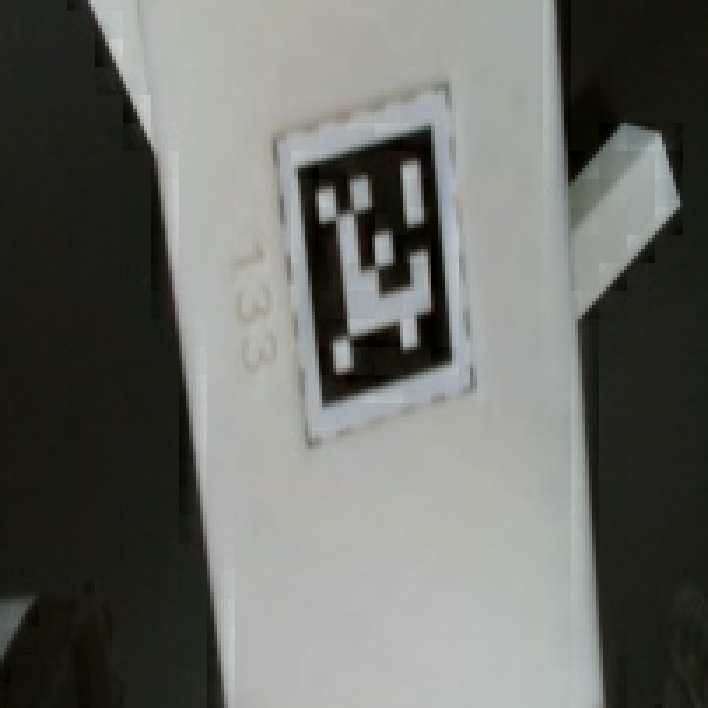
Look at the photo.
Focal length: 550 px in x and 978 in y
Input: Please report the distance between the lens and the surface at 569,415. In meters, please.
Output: 0.082
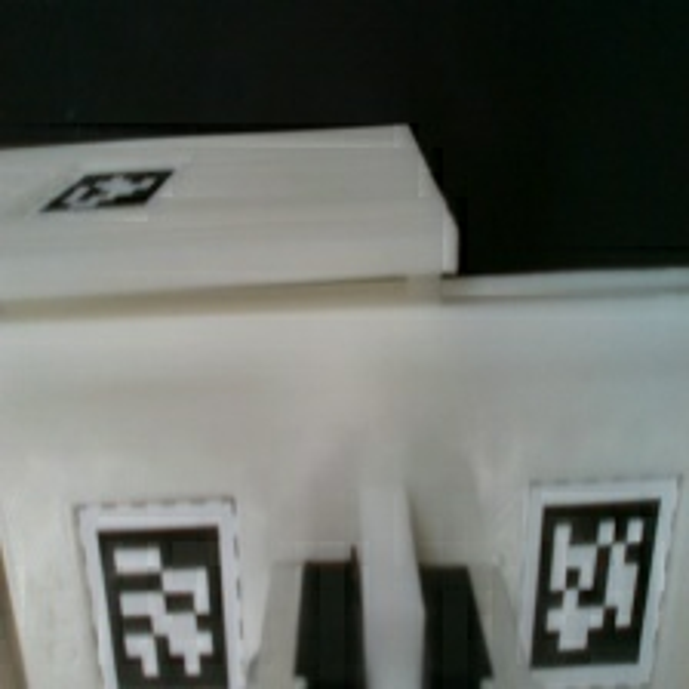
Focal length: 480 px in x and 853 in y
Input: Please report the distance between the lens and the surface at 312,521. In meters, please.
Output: 0.108
